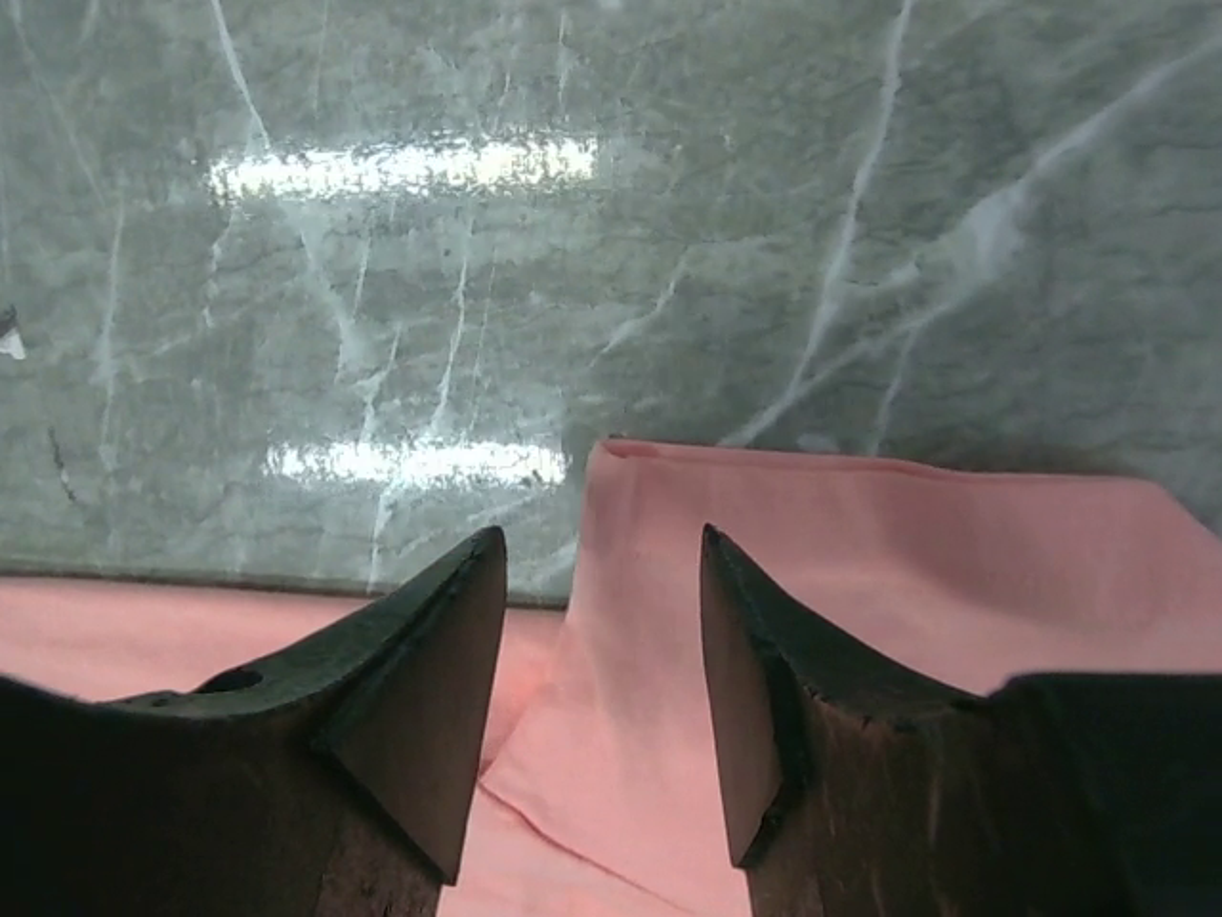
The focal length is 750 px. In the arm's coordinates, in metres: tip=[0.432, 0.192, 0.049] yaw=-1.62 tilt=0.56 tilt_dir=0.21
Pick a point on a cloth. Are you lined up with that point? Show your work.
Cloth: at (982, 577)
Spot straight below the gripper: (625, 491)
Offset right in the picture ≈ 0.083 m
Offset up in the picture ≈ -0.017 m
Picture right, in the arm's axes = (cos(yaw), sin(yaw)) = (cos(-1.62), sin(-1.62)) = (-0.049, -0.999)
Picture up, in the arm's axes = (-sin(yaw), cos(yaw)) = (0.999, -0.049)
Move = offset right × picture right + offset up × picture up = 0.083 × (-0.049, -0.999) + (-0.017) × (0.999, -0.049) = (-0.021, -0.082) m
New position = tip + move = (0.432, 0.192) + (-0.021, -0.082) = (0.411, 0.110) m
Distance to move = √((-0.021)² + (-0.082)²) = 0.085 m
Lined up (within 0.02 m)? 0.085 ≥ 0.02, so no
